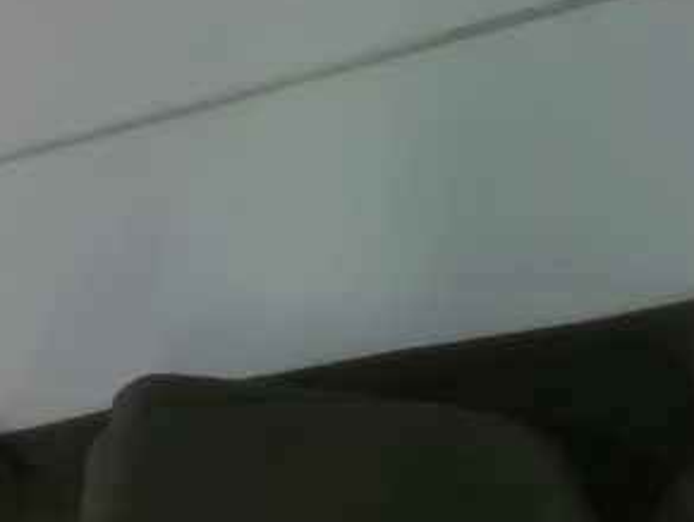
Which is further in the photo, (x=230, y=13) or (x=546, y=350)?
(x=230, y=13)

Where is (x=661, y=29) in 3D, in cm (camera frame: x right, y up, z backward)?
(6.8, 5.0, -31.1)

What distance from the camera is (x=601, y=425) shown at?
27.4 cm

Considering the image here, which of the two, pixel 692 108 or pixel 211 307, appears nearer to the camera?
pixel 692 108

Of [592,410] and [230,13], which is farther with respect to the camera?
[230,13]

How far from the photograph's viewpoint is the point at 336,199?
34.9 cm

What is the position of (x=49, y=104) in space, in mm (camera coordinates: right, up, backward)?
(-89, 47, -435)

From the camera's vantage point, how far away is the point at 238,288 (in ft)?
1.17

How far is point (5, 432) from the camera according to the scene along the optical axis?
14.96 inches

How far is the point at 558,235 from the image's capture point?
30.6cm

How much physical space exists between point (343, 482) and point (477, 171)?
94mm

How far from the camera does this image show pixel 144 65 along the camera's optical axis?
415 millimetres

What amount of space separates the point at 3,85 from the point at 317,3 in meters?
0.12

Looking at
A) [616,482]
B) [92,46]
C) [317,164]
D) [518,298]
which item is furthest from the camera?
[92,46]

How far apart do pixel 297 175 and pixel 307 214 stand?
0.01m

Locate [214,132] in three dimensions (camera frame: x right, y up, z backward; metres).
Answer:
(-0.035, 0.034, -0.385)

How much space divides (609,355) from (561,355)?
0.035 feet

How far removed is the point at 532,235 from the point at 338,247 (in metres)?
0.05

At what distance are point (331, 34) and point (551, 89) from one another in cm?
7.4

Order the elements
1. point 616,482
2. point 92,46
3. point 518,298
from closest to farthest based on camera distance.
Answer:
1. point 616,482
2. point 518,298
3. point 92,46

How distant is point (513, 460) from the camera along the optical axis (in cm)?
25.1

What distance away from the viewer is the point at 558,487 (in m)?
0.25

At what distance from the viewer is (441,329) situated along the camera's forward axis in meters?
0.31
